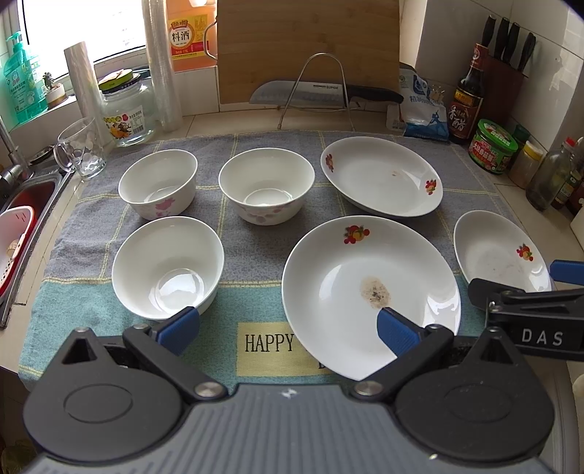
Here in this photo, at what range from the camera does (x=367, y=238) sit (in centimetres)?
29.9

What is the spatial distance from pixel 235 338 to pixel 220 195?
0.648 feet

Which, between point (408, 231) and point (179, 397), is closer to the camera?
point (179, 397)

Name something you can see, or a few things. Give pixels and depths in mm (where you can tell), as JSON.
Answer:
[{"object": "sink", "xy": [35, 193]}, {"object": "cutting board", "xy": [306, 47], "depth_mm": 395}, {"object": "jar", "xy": [126, 109], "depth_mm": 384}, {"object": "glass mug", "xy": [80, 147]}, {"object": "knife", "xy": [324, 93], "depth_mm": 440}]

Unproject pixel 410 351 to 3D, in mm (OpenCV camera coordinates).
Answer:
(38, 34, 76)

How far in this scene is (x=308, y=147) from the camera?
43.5 cm

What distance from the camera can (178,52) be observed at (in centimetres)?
41.0

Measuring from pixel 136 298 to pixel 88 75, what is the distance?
18.53 inches

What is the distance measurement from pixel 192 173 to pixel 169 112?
23.8 centimetres

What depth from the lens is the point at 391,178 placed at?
0.387 metres

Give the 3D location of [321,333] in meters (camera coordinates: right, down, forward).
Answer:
(0.029, 0.079, 0.237)

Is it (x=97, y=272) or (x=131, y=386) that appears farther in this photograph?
(x=97, y=272)

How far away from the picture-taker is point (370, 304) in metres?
0.260

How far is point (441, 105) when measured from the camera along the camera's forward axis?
1.537 feet

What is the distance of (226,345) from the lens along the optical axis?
0.235m

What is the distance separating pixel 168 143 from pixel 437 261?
467 mm

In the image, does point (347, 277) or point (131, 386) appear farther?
point (347, 277)

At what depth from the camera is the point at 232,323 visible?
24.9cm
